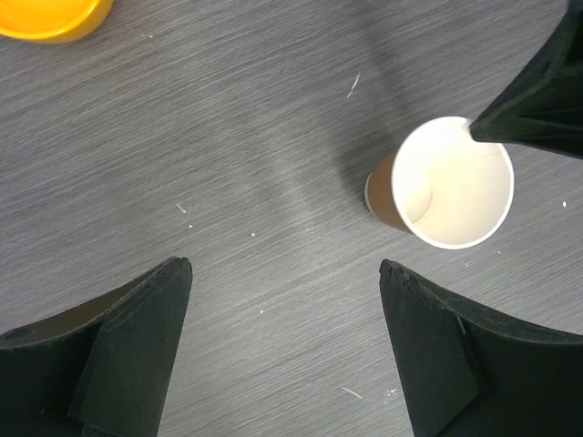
Question: What's the depth of the point at <207, 189> in this frame? Answer in a sentence.
Answer: From the viewpoint of this photo, the point at <207, 189> is 31.3 centimeters away.

Question: which is nearer, the point at <564, 116> or the point at <196, 403>
Answer in a sentence.
Answer: Depth-wise, of the point at <564, 116> and the point at <196, 403>, the nearer is the point at <564, 116>.

Question: For the log: distance between the point at <564, 116> and the point at <432, 215>? Answer in a sentence.
Answer: distance from the point at <564, 116> to the point at <432, 215> is roughly 12.9 centimeters

Question: What's the length of the vector from the point at <113, 287> to the point at <196, 403>? Answer in a sentence.
Answer: The point at <196, 403> lies at a distance from the point at <113, 287> of about 13.5 centimeters.

